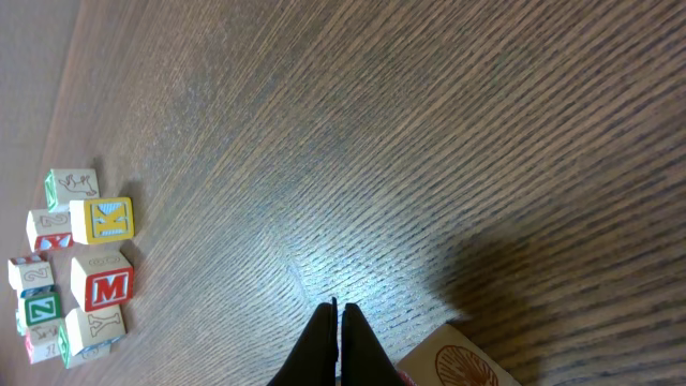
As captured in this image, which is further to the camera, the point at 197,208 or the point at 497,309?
the point at 197,208

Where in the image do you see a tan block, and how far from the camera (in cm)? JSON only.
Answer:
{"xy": [462, 362], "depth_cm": 8.9}

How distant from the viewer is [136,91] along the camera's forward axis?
0.233 metres

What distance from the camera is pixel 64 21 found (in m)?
0.310

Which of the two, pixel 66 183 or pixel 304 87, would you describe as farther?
pixel 66 183

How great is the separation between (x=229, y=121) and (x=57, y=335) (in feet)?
1.235

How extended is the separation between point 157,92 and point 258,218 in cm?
12.0

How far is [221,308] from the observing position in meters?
0.182

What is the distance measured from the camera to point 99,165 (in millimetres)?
287

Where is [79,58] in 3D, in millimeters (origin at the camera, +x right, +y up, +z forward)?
(-230, 118, 304)

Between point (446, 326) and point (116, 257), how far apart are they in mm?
246

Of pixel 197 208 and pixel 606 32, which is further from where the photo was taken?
pixel 197 208

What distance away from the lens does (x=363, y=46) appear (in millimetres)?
118

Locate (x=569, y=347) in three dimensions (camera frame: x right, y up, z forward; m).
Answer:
(0.057, -0.039, 0.085)

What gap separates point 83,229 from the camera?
228 mm

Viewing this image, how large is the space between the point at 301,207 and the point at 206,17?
0.377ft

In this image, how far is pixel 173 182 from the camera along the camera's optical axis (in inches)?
8.16

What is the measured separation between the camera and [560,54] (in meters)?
0.083
